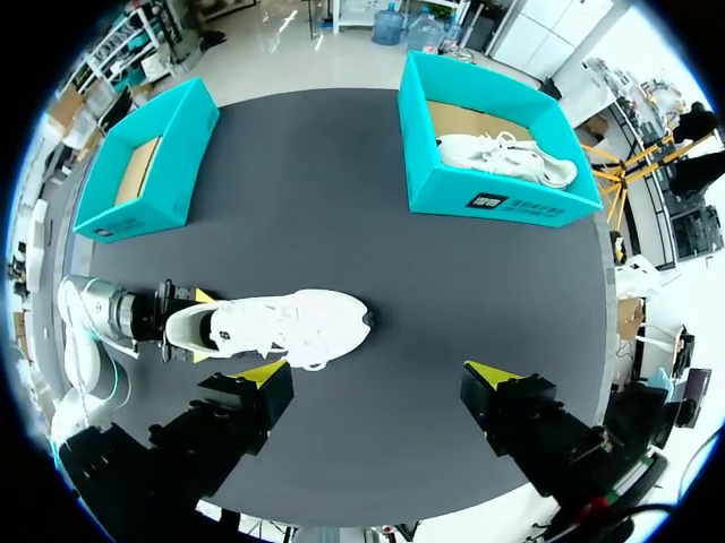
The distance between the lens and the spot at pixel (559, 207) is 32.0 cm.
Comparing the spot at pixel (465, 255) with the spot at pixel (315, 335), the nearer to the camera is the spot at pixel (315, 335).
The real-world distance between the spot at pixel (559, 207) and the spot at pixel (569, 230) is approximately 17.7 cm.
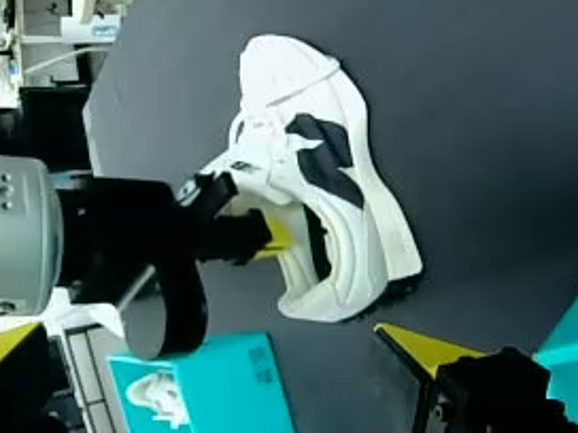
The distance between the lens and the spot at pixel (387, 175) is 39.8 cm.
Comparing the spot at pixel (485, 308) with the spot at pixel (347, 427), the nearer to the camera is the spot at pixel (485, 308).
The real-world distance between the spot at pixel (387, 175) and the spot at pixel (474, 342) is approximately 16.8 cm.
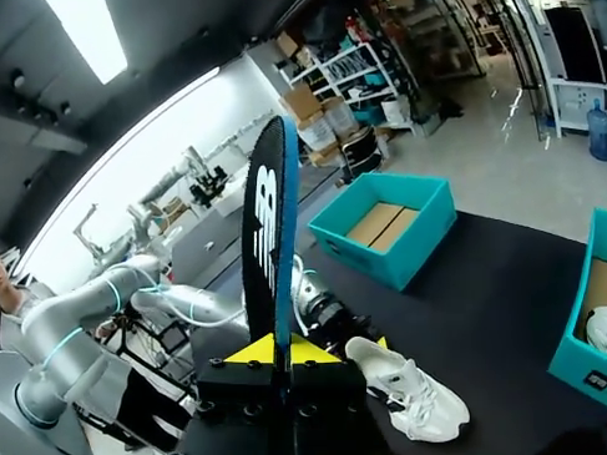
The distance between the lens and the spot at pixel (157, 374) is 151.6 cm.
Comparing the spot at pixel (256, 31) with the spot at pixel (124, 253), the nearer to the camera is the spot at pixel (124, 253).
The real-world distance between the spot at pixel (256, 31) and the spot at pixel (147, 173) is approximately 339.0 cm.
